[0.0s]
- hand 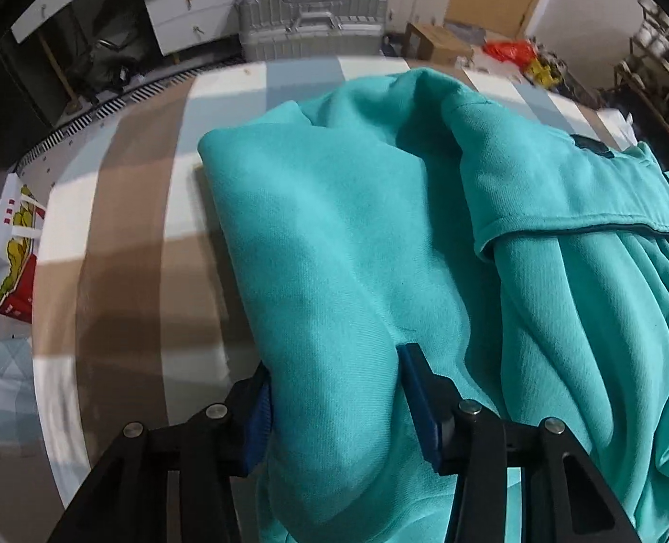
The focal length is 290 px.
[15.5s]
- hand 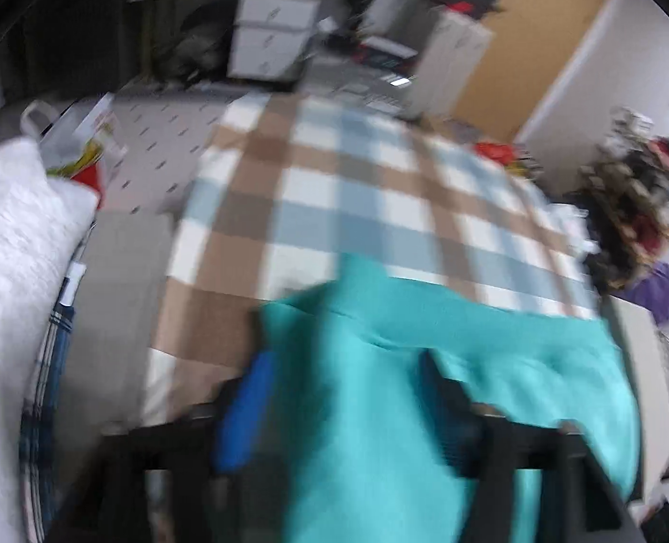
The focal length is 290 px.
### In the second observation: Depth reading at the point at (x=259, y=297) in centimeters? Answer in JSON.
{"answer_cm": 21}

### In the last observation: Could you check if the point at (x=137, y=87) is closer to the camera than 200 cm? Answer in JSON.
{"answer": true}

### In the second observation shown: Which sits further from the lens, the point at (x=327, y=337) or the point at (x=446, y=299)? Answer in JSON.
{"answer": "point at (x=446, y=299)"}

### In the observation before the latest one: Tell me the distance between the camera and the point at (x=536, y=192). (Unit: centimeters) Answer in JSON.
{"answer_cm": 11}

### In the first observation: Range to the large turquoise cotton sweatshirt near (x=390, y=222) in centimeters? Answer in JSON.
{"answer_cm": 13}

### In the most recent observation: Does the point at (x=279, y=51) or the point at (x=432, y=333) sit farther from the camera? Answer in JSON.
{"answer": "point at (x=279, y=51)"}

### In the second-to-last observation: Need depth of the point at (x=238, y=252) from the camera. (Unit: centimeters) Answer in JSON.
{"answer_cm": 11}

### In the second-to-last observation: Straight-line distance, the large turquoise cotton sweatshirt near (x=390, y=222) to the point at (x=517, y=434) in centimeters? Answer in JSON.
{"answer_cm": 10}

